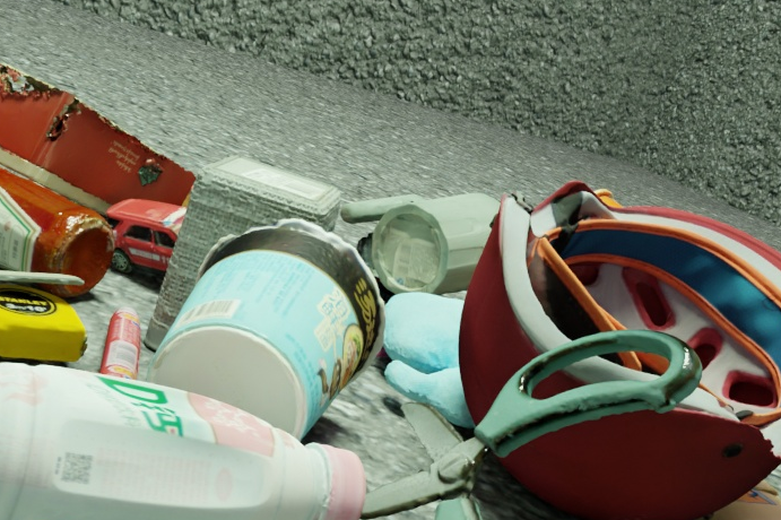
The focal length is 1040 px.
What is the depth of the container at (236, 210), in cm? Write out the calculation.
Edges: (148, 322), (341, 191)
Physical size ≈ 14.3 cm
Size in pixels = sqrt((341 - 148)^2 + (322 - 191)^2) = 233 px
Depth = focal length * physical size / size in pixels = 1040 * 14.3 / 233 = 63.8 cm
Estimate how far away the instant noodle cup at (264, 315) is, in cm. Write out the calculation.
Edges: (335, 234), (240, 409)
Physical size ≈ 10.2 cm
Size in pixels = sqrt((335 - 240)^2 + (409 - 234)^2) = 199 px
Depth = focal length * physical size / size in pixels = 1040 * 10.2 / 199 = 53.3 cm
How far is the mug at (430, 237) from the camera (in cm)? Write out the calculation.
Edges: (340, 216), (498, 211)
Physical size ≈ 13.3 cm
Size in pixels = sqrt((498 - 340)^2 + (216 - 211)^2) = 158 px
Depth = focal length * physical size / size in pixels = 1040 * 13.3 / 158 = 87.5 cm
